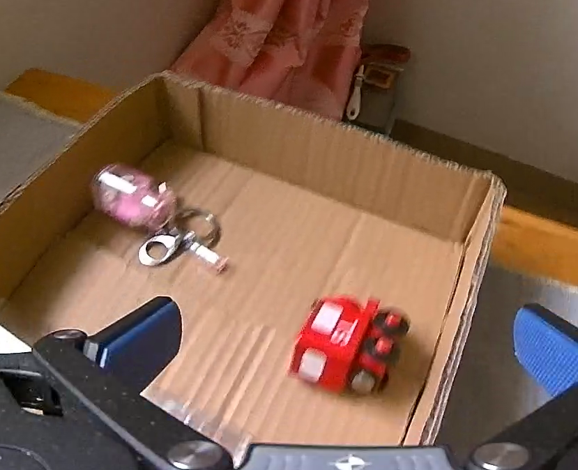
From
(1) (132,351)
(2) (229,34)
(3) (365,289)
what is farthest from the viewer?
(2) (229,34)

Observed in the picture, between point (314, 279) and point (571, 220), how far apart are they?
107.6 cm

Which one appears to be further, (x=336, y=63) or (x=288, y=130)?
(x=336, y=63)

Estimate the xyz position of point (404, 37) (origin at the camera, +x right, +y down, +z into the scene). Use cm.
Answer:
(25.1, -43.9, 107.4)

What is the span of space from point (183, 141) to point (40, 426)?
344 millimetres

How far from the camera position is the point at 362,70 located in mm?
1046

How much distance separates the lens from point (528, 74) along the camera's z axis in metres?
1.003

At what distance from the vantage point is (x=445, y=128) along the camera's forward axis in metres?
1.199

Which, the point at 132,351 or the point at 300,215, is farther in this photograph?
the point at 300,215

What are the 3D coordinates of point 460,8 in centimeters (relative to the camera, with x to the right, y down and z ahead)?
(35.2, -47.1, 96.7)

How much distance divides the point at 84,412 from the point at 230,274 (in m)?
0.246

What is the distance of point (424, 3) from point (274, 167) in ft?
2.683

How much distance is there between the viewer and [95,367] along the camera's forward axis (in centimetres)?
8.8

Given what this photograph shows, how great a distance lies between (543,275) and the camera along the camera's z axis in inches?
13.56

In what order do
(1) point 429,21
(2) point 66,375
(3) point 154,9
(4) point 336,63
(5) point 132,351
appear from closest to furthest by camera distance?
(2) point 66,375, (5) point 132,351, (3) point 154,9, (4) point 336,63, (1) point 429,21

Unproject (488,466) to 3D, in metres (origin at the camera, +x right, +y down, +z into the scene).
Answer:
(0.023, 0.029, 0.056)

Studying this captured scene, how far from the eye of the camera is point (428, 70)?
1.106 meters

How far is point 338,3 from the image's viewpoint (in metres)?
0.831

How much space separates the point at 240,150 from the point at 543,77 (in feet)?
2.935

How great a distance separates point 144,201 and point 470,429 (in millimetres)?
241

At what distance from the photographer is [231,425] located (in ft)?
0.839

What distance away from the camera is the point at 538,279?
1.115 feet

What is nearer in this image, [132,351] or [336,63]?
[132,351]
